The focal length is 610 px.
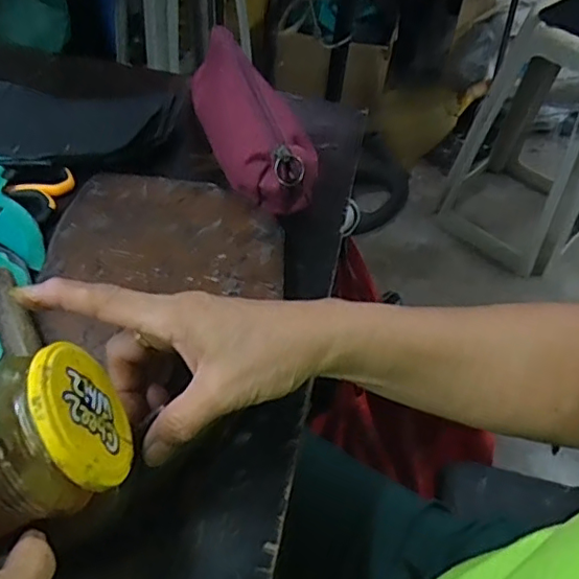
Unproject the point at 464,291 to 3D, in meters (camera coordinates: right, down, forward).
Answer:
(0.394, 0.004, 1.370)

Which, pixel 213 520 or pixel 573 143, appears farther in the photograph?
pixel 573 143

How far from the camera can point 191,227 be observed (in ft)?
1.551

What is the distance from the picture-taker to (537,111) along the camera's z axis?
5.780 ft

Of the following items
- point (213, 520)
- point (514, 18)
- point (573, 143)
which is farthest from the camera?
point (514, 18)

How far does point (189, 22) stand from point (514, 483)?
1848 mm

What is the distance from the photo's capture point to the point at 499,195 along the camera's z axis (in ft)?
5.557

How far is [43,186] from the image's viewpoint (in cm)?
50.6

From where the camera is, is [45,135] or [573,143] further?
[573,143]

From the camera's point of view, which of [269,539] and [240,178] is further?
[240,178]

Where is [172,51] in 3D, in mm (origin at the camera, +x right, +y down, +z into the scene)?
(-339, -691, 1768)

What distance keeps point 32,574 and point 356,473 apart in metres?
0.305

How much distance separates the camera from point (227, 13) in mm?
2144

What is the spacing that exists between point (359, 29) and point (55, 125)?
57.33 inches

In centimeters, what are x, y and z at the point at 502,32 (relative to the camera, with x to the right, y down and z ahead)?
(61.5, -74.2, 175.9)

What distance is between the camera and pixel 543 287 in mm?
1481

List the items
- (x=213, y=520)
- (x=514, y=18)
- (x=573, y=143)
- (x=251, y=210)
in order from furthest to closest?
(x=514, y=18)
(x=573, y=143)
(x=251, y=210)
(x=213, y=520)

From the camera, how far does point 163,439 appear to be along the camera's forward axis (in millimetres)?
324

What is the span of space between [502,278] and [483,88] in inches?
24.51

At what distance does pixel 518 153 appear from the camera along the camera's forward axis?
1878 mm

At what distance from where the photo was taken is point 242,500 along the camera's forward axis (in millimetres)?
357

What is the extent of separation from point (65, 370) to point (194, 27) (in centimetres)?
199.6

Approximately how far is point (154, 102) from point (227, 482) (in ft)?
1.175
